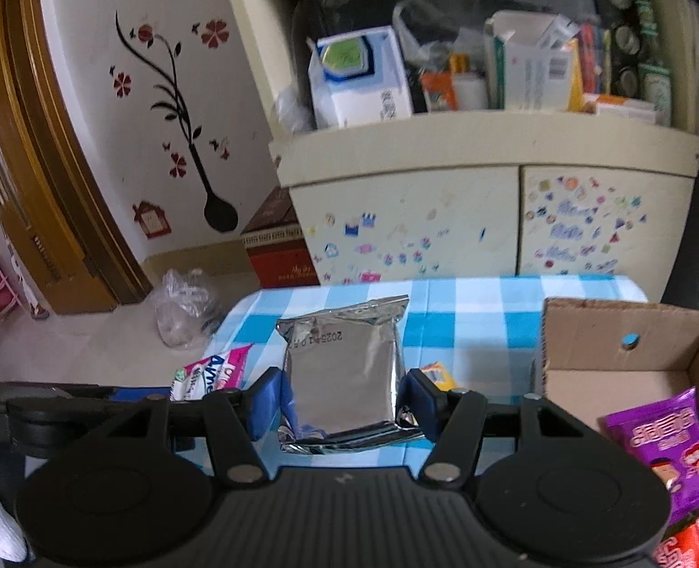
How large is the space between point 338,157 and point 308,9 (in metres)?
0.212

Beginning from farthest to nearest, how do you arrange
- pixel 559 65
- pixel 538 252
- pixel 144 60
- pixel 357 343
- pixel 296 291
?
pixel 144 60 > pixel 296 291 > pixel 538 252 > pixel 559 65 > pixel 357 343

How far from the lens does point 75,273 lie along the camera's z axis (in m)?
1.089

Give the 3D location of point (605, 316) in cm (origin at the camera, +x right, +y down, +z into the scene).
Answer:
(20.8, 2.4, 21.4)

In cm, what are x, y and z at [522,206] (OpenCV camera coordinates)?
(19.2, -8.7, 33.1)

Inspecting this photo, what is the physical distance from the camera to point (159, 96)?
777 mm

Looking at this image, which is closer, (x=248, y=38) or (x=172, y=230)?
(x=248, y=38)

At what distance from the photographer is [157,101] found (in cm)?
78.7

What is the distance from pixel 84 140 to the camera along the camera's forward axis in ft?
2.825

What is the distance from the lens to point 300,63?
359 millimetres

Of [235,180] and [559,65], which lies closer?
[559,65]

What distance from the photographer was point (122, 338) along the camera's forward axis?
0.980m

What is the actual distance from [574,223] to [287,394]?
1.197ft

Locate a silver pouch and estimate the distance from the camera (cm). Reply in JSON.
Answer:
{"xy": [343, 371], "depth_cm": 12.8}

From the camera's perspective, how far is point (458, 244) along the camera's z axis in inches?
14.89

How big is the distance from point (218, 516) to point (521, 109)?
0.375m

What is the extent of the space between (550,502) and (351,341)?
103 mm

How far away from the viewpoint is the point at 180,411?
0.255 feet
